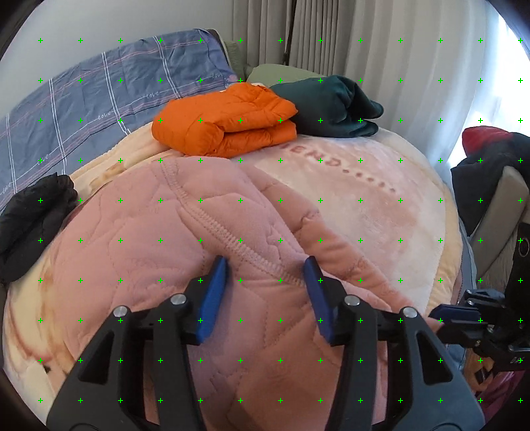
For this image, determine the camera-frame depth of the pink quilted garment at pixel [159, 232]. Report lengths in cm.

11.7

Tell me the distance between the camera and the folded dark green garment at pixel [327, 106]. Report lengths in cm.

35.5

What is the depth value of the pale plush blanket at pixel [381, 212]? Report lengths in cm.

25.7

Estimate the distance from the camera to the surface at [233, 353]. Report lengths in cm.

8.5

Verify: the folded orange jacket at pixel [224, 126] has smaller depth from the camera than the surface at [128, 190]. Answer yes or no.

no

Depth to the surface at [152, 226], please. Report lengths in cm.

11.8

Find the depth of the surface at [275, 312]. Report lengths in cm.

10.2

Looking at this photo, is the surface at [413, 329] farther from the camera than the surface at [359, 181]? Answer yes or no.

no

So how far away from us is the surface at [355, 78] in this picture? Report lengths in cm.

80.9

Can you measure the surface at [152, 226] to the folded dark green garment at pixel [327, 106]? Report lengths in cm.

37.7

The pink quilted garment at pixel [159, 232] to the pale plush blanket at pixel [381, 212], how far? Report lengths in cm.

27.1

